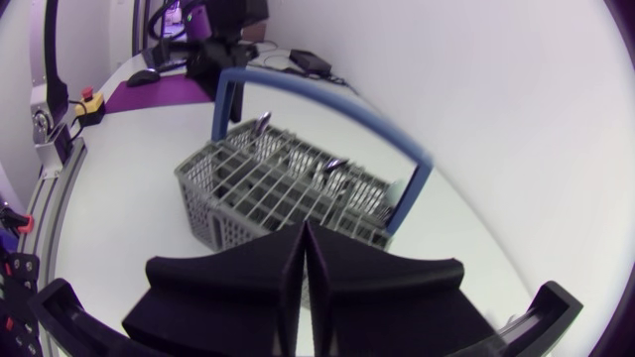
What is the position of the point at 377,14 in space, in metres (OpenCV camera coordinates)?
(0.262, -0.581, 0.685)

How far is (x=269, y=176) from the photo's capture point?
22.9 cm

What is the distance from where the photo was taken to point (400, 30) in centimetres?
62.0

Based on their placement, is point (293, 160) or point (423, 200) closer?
point (293, 160)

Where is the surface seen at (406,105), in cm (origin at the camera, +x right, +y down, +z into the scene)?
(32.0, -20.2, 67.0)

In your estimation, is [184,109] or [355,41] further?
[355,41]

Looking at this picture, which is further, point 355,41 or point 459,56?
point 355,41

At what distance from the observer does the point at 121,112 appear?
0.430 metres

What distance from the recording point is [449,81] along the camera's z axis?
0.514 meters

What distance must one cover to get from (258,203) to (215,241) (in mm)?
82

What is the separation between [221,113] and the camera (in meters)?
0.220

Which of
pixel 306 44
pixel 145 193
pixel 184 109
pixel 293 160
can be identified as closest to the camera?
pixel 293 160

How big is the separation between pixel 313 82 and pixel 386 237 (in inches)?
30.38

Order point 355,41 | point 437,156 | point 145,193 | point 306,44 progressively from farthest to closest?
point 306,44 > point 355,41 > point 437,156 > point 145,193

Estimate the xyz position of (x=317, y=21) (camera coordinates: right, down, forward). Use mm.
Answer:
(52, -793, 1041)

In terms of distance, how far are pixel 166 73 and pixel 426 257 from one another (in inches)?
36.98

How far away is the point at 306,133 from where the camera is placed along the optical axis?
0.547m

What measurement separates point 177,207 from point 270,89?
0.529 metres

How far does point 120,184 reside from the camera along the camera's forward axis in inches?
11.34

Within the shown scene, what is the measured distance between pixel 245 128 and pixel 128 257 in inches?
9.50

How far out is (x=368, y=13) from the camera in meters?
0.724

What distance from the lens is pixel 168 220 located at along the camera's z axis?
27.7 cm

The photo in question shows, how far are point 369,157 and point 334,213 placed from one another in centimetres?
35.5
